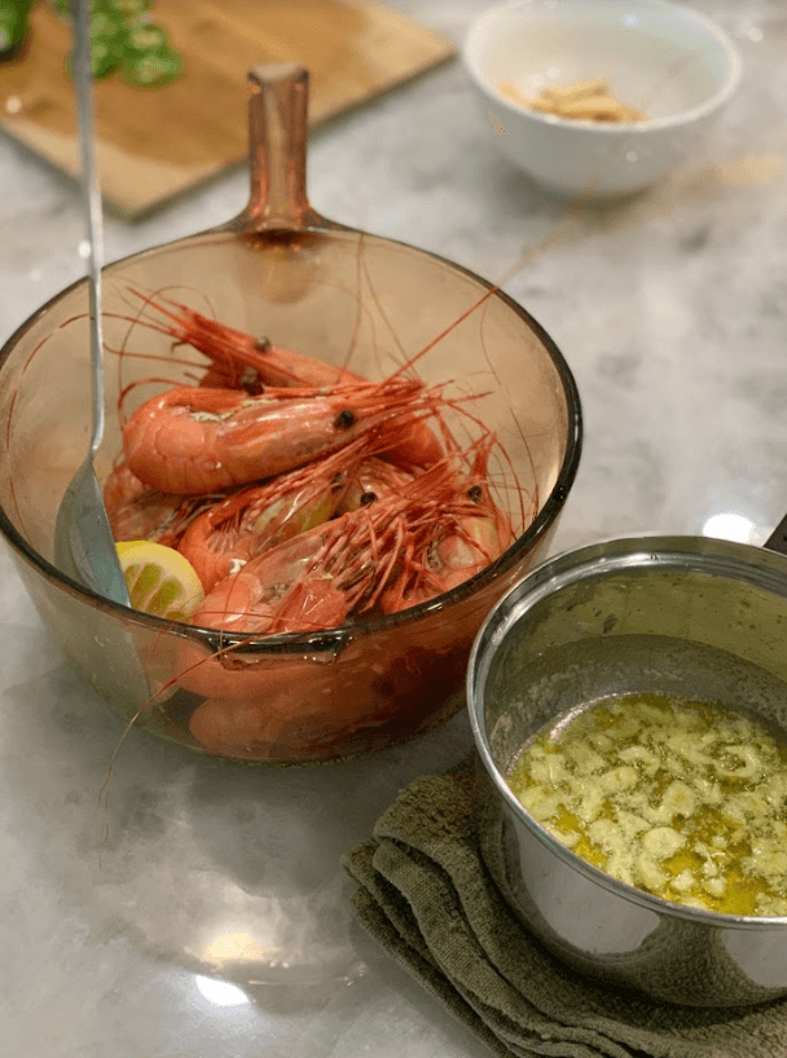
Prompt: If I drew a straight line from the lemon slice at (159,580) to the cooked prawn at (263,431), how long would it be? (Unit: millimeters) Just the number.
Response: 81

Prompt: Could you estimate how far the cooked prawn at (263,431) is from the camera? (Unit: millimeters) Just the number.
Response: 689

